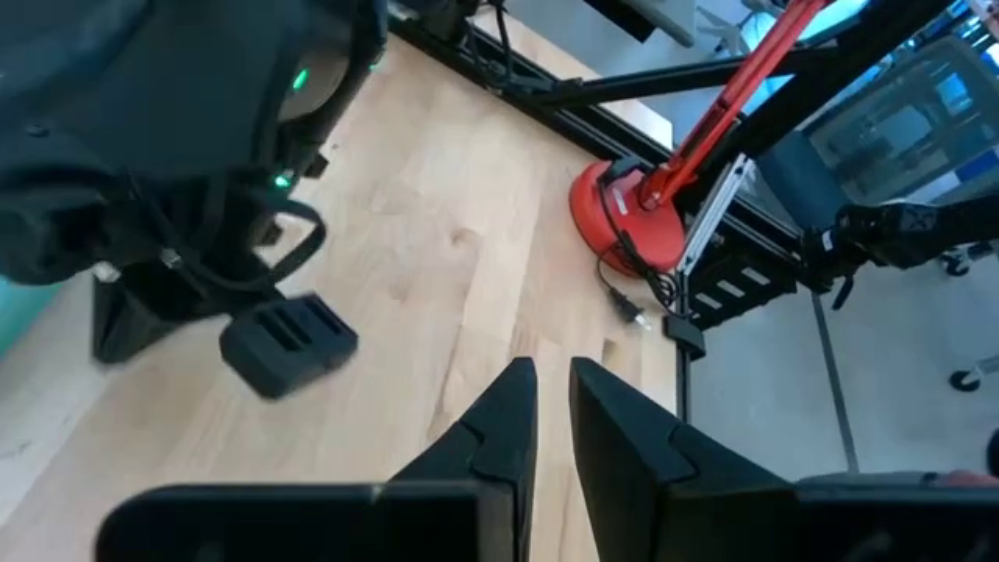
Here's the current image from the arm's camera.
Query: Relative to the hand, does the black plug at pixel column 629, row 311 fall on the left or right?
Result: right
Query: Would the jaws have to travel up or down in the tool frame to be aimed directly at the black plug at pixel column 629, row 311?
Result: down
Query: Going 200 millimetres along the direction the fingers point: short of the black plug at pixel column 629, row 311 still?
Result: yes
